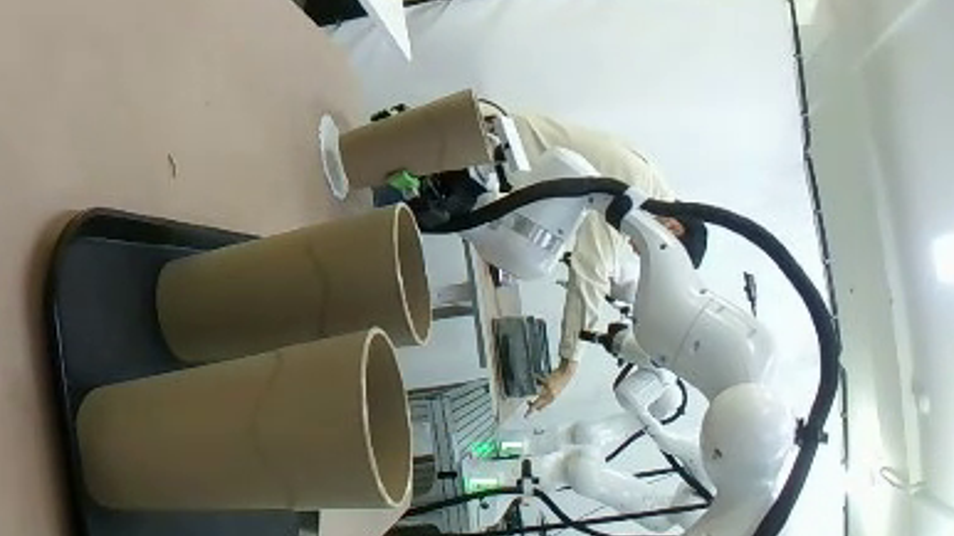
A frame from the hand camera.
Q1. From this view, does the cup appear narrower than 5 cm? True or false?
A1. False.

Q2. Horizontal centring check: should the cup move left or right, with the camera held still?
A2. Right.

